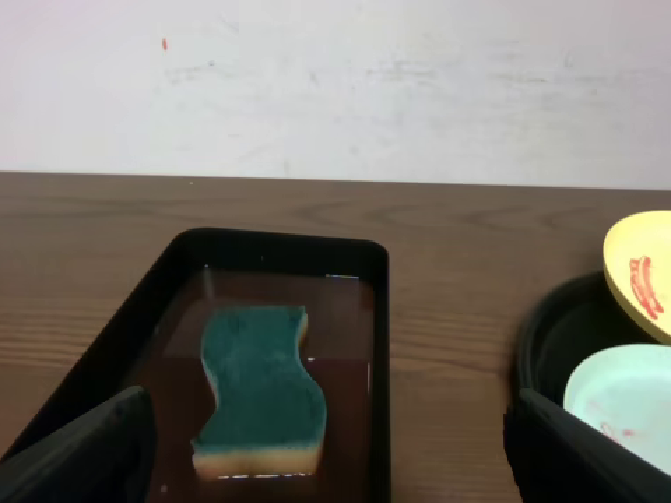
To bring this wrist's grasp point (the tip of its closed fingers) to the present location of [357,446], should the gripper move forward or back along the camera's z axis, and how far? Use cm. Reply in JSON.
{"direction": "forward", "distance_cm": 17.8}

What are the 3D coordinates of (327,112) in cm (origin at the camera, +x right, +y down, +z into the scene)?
(-1.0, -17.1, 55.8)

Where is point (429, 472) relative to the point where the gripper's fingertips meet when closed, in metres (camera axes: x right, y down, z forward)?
(0.056, 0.094, 0.166)

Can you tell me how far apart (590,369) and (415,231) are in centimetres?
24.0

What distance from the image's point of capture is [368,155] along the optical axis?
1.945 ft

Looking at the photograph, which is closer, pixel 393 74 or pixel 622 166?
pixel 393 74

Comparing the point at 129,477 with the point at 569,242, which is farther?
the point at 569,242

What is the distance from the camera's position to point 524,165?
60.9 cm

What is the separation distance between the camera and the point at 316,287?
1.337 ft

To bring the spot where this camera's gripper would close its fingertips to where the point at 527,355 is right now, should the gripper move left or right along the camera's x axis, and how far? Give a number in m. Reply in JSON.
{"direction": "right", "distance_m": 0.140}

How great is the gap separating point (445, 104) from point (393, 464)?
43.5cm

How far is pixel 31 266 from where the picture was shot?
424 mm

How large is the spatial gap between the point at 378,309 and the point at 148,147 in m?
0.403

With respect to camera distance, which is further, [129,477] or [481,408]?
[481,408]

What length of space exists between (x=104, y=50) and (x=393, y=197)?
0.388m

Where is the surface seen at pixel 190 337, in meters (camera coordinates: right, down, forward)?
(-0.111, 0.066, 0.347)

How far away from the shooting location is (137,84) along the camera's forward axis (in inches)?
21.58

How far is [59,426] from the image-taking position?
9.86 inches

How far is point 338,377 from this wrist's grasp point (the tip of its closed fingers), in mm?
230

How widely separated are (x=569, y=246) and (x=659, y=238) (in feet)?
0.276

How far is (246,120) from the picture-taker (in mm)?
568

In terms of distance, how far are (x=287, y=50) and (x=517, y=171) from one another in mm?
338

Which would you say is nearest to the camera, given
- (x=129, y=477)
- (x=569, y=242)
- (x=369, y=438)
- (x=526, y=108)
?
(x=129, y=477)

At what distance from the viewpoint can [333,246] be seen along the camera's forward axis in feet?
1.313

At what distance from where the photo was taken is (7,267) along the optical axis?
0.420 meters

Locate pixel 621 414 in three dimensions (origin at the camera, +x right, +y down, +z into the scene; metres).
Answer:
(0.185, 0.106, 0.293)

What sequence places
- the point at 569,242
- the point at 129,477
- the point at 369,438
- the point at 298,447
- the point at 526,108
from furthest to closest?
the point at 526,108 > the point at 569,242 > the point at 369,438 > the point at 298,447 > the point at 129,477
